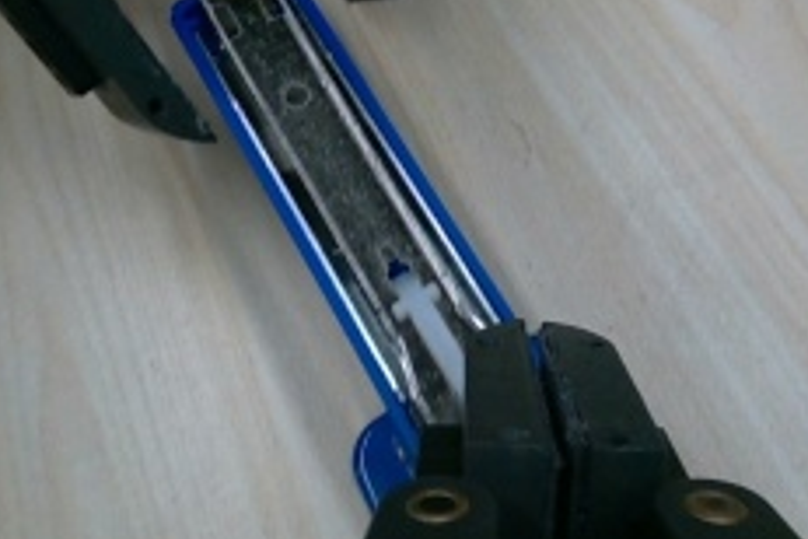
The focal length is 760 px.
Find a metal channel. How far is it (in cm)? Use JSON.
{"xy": [414, 295], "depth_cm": 12.7}
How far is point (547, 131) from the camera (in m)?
0.17
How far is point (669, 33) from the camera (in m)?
0.18
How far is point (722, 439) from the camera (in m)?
0.15
